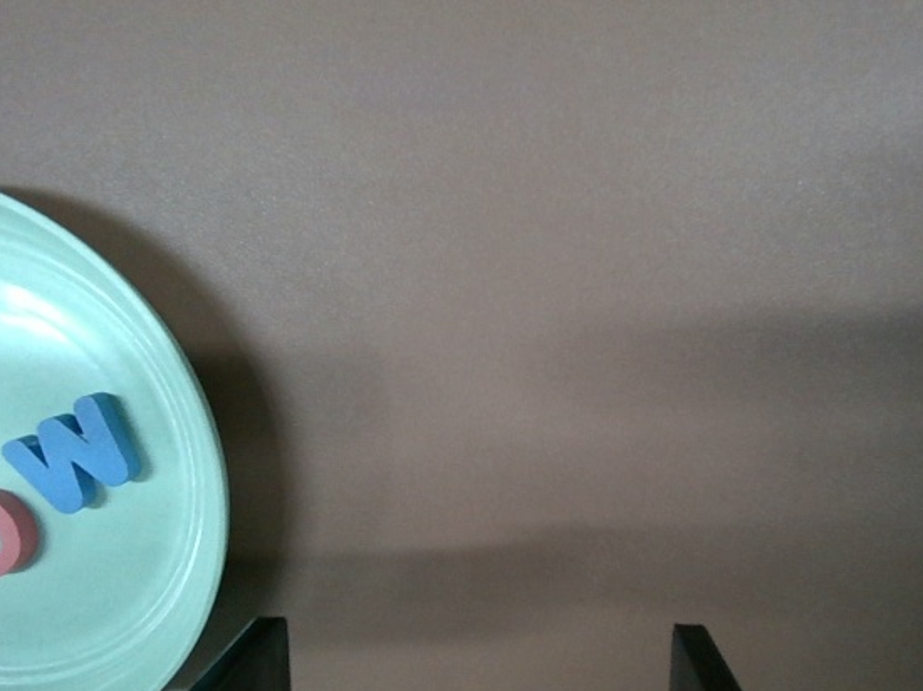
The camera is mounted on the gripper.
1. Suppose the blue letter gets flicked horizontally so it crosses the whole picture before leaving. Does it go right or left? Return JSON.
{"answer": "right"}
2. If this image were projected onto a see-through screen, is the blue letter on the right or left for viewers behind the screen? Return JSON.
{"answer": "right"}
